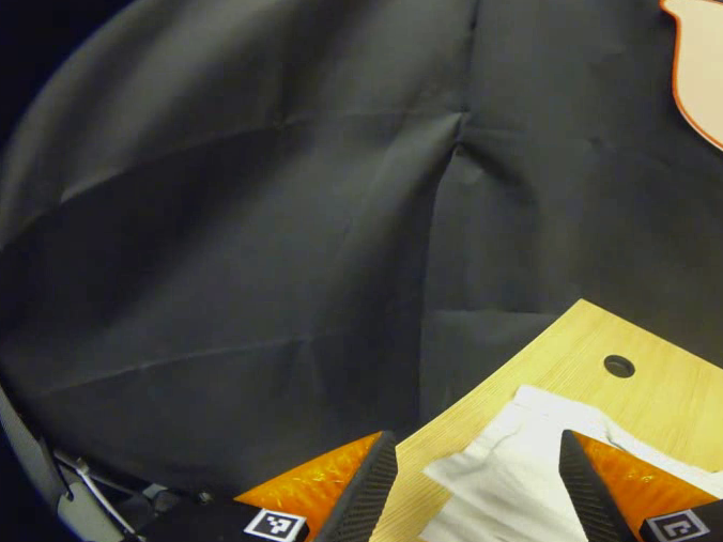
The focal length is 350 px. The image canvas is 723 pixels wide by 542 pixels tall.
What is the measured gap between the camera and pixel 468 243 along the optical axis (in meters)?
0.417

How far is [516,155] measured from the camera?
1.109ft

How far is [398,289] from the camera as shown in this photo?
0.483 meters

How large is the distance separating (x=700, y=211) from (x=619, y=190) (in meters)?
0.087

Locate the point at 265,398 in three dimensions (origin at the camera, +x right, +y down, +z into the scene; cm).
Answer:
(-17.5, 22.9, 52.7)

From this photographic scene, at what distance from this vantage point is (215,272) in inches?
17.01

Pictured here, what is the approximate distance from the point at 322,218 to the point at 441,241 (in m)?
0.158

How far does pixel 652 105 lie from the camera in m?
0.189

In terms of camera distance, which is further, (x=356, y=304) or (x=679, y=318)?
(x=356, y=304)

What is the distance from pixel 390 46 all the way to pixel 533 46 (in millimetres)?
155

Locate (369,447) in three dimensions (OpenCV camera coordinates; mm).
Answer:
(-2, 78, 120)

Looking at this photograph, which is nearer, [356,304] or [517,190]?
[517,190]

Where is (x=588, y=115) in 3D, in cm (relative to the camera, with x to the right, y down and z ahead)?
(20.5, -18.6, 25.3)

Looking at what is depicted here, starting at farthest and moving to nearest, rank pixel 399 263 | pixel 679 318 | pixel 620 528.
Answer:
pixel 399 263, pixel 679 318, pixel 620 528

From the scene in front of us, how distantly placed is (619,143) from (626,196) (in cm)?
6.3

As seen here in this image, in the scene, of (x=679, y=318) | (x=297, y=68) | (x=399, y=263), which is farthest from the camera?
(x=399, y=263)

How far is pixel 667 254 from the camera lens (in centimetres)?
23.5

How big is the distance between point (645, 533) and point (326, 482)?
98 mm

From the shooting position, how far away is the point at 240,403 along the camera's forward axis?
52.0 centimetres

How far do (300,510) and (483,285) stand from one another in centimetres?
41.8

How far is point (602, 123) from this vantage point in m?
0.243

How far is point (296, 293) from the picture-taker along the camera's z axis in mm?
476
